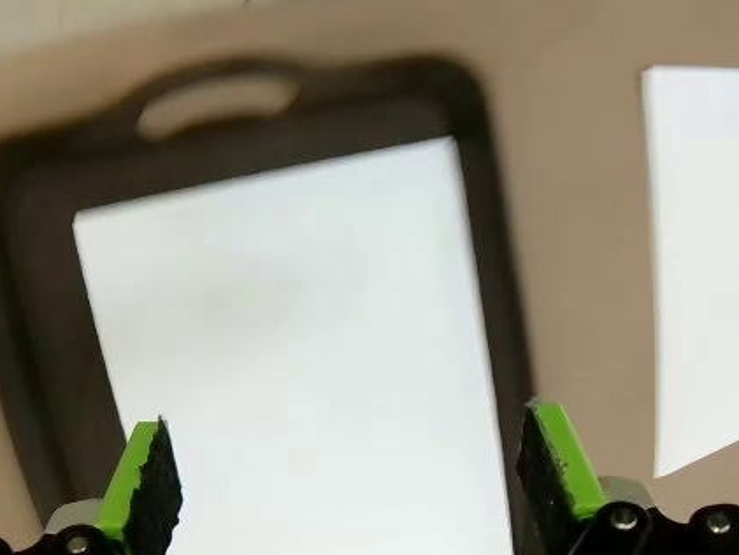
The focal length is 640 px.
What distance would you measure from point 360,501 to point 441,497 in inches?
2.05

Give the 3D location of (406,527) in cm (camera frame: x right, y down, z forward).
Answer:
(2.5, 15.5, 37.4)

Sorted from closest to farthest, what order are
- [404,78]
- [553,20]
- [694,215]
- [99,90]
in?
[99,90] → [404,78] → [553,20] → [694,215]

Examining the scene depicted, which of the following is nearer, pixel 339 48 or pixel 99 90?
pixel 99 90

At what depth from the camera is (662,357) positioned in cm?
42.3

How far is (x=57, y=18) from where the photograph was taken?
1.06 meters

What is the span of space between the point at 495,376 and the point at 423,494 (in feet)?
0.28

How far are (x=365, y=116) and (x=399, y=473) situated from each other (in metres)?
0.21

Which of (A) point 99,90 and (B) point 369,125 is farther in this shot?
(B) point 369,125

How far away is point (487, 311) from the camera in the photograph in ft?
1.21

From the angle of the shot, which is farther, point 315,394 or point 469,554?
point 469,554

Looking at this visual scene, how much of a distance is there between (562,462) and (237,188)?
250 millimetres

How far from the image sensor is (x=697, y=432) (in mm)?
443

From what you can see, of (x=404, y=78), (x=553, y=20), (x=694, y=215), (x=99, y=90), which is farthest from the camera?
(x=694, y=215)

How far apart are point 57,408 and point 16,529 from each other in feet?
0.29

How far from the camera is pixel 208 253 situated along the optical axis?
32.6cm

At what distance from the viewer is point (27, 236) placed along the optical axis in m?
0.30

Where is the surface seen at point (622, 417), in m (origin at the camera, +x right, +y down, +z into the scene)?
(0.179, 0.100, 0.418)

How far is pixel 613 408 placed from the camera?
16.32 inches

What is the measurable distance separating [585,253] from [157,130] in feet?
0.89

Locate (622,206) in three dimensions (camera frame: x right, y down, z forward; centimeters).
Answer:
(16.9, -4.5, 39.9)

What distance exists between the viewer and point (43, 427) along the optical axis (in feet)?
1.00

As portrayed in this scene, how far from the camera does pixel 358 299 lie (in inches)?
13.85
